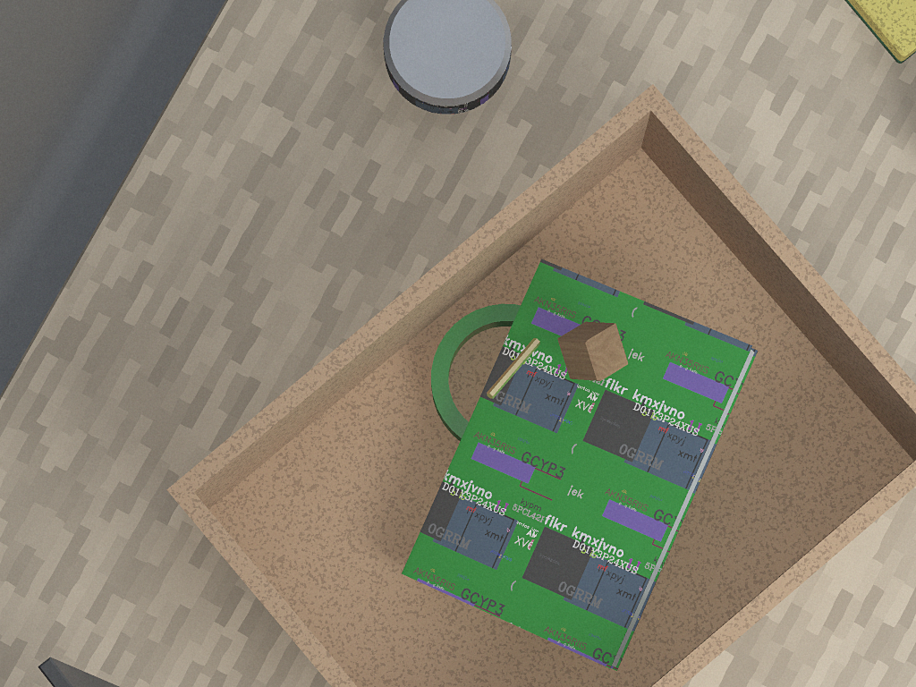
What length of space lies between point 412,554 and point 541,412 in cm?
12.4

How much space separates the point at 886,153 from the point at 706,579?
31.1cm

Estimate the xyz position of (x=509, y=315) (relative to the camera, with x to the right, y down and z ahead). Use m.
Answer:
(0.034, -0.018, 2.194)

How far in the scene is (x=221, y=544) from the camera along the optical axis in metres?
2.079

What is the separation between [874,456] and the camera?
2205 mm

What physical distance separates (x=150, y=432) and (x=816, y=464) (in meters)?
0.440

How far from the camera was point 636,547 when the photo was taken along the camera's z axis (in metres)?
2.119

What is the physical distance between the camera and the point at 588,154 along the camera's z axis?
6.938 feet

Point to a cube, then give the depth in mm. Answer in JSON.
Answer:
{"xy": [592, 351], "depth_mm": 2106}

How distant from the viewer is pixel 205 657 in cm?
218.9

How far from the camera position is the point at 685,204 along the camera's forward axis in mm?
2229

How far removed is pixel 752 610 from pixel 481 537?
189 mm

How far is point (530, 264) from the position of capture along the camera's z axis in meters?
2.223

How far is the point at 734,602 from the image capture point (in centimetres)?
219.1

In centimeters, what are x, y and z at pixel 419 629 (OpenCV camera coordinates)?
(-2.5, 18.7, 218.8)
